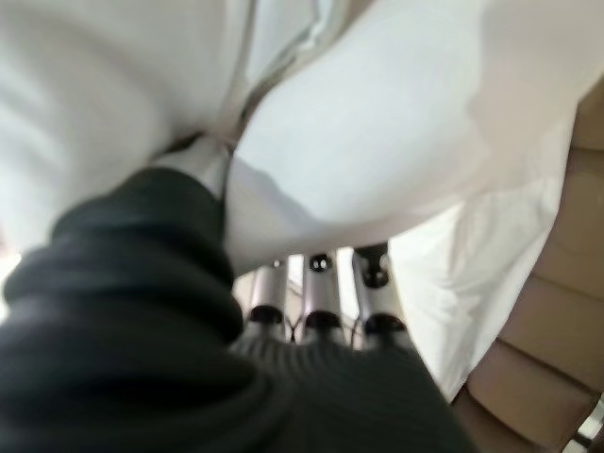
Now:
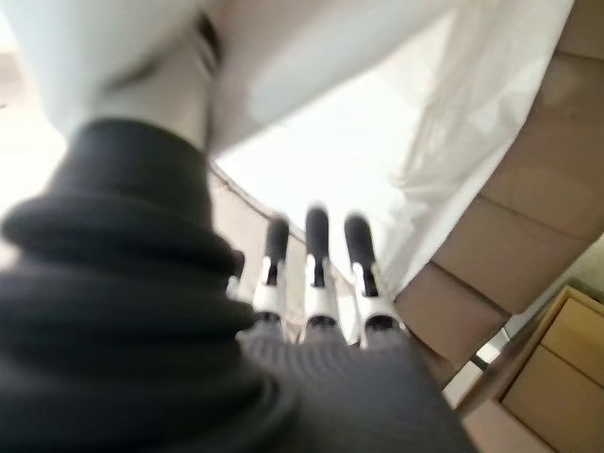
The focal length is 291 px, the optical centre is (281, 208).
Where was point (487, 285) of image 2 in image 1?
[565, 363]
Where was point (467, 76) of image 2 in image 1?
[490, 188]
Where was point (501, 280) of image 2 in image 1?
[579, 357]
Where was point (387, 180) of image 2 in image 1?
[433, 283]
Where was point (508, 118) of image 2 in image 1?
[541, 210]
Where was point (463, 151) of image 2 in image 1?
[504, 244]
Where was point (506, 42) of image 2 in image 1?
[520, 157]
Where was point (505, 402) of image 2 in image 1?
out of view
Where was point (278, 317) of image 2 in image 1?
on the gripper
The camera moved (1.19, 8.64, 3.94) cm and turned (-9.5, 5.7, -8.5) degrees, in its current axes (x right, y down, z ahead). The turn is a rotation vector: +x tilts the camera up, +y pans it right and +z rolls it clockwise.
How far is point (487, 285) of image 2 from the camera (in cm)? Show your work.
In image 1: (565, 363)
Lens distortion: too large to triangulate
Depth ≈ 49.6 cm
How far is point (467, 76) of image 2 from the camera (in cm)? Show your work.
In image 1: (490, 188)
Lens distortion: too large to triangulate
Depth ≈ 29.9 cm
